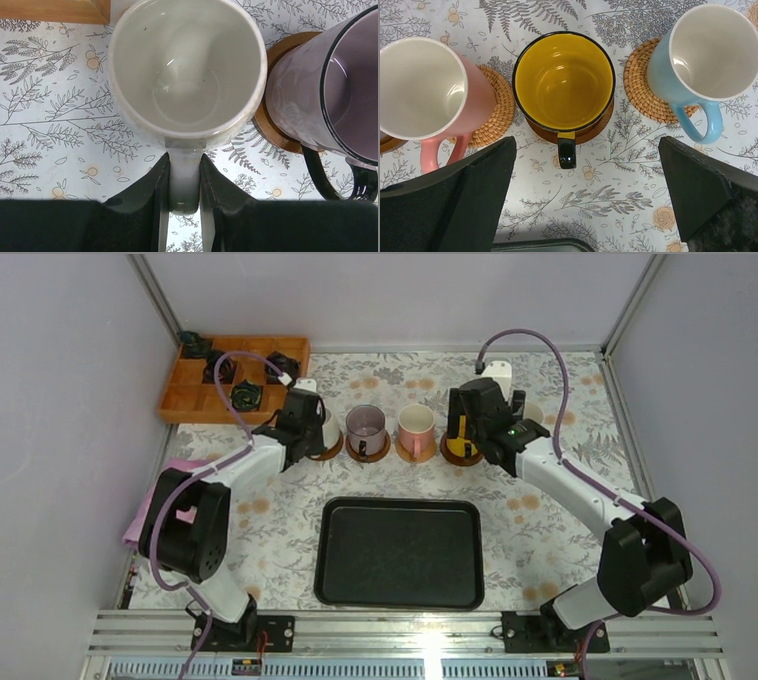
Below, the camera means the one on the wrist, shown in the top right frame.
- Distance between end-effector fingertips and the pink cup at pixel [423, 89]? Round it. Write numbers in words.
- Twenty centimetres
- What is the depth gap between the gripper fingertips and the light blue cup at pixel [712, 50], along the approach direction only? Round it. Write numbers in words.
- Thirteen centimetres
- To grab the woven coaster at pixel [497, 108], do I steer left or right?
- Left
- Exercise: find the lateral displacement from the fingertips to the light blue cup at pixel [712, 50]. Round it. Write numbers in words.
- Thirteen centimetres to the right
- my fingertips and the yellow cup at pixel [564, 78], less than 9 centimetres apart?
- No
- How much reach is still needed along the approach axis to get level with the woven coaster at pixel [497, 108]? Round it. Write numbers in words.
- Eleven centimetres
